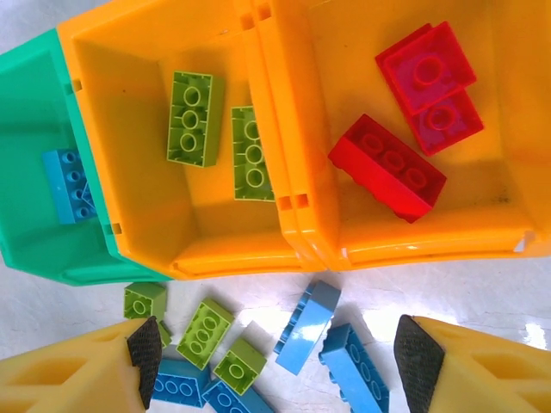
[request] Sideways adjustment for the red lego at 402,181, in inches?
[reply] Probably 2.9 inches right.
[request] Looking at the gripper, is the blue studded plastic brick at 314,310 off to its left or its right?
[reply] Should be right.
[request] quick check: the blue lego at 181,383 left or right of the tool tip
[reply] From what I can see, left.
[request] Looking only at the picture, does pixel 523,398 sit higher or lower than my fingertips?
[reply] In the picture, pixel 523,398 appears lower than the fingertips.
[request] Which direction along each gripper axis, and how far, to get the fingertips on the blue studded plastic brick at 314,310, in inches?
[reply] Shift 1.1 inches right, 3.7 inches down and 4.3 inches forward.
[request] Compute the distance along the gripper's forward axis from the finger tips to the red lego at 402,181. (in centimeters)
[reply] 11.4 centimeters forward.
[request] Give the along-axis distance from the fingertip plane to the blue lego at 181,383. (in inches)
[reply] About 5.4 inches.
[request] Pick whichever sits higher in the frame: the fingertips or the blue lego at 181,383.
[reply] In the frame, the fingertips appear higher than the blue lego at 181,383.
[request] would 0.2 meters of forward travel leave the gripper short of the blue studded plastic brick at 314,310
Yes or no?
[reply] No
